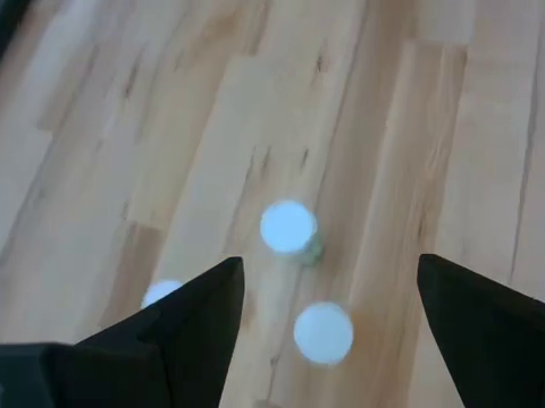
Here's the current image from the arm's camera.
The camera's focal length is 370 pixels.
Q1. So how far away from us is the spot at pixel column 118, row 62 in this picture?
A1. About 32.6 cm from the camera.

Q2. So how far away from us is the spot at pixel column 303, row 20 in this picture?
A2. About 29.2 cm from the camera.

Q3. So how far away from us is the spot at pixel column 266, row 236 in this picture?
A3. About 18.1 cm from the camera.

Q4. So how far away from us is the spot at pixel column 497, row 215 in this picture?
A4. About 21.3 cm from the camera.

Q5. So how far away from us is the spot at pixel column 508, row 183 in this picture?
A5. About 21.8 cm from the camera.

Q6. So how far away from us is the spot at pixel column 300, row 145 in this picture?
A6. About 26.0 cm from the camera.

